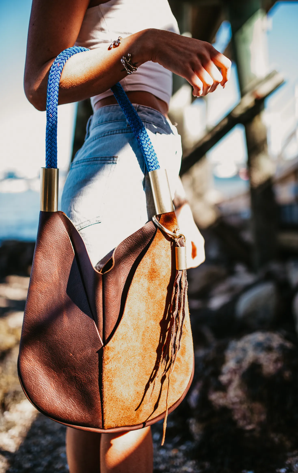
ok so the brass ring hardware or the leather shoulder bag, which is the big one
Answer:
The leather shoulder bag
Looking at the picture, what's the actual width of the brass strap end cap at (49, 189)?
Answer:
~3.3 centimetres
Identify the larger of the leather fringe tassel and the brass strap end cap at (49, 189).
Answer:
The leather fringe tassel
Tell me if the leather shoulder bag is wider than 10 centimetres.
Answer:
Yep
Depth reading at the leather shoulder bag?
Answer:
~75.9 centimetres
